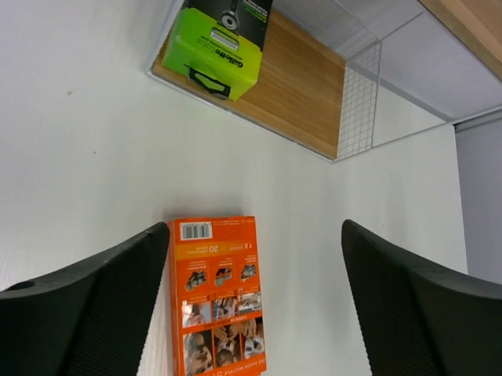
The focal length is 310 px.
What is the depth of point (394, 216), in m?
0.555
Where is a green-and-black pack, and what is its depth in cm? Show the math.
Location: (216, 38)
Endpoints: (170, 34), (262, 52)
Span in the image = sqrt((262 - 170)**2 + (52 - 34)**2) = 94 px
True span ~ 10.7 cm
Distance = focal length * true span / span in the image = 310 * 10.7 / 94 = 35.3 cm
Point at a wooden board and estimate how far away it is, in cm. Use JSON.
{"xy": [293, 101], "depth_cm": 45.1}
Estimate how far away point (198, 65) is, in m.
0.332
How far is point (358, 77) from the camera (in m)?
0.569
